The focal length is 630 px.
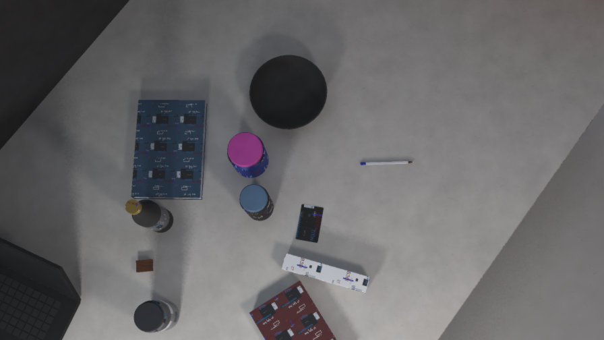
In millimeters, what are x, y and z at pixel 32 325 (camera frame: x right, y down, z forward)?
(-630, 364, 1475)

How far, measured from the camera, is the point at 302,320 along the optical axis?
143.2 centimetres

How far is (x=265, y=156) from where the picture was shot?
1.474m

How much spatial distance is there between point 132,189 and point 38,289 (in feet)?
1.053

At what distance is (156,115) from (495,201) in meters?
0.848

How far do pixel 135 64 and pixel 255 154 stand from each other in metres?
0.440

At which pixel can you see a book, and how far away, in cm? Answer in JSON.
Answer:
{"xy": [169, 150], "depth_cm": 153.2}

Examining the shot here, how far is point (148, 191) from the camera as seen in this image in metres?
1.513

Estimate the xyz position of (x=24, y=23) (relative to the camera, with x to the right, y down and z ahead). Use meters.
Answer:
(-0.600, -0.316, 1.365)

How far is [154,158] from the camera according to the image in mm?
1529

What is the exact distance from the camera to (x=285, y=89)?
1.578 m

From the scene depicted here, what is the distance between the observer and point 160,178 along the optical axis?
1.519 m

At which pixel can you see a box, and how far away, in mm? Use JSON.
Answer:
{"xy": [325, 272], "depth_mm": 1441}

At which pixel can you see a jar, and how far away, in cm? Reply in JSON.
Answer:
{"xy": [256, 202], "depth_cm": 137.6}

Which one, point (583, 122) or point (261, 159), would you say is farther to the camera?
point (583, 122)

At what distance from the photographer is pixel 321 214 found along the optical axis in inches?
59.59

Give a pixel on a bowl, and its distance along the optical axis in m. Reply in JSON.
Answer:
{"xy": [288, 92], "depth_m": 1.576}

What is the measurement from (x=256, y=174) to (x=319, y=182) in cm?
15.5

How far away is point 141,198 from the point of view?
153.8 cm

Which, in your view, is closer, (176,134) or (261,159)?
(261,159)
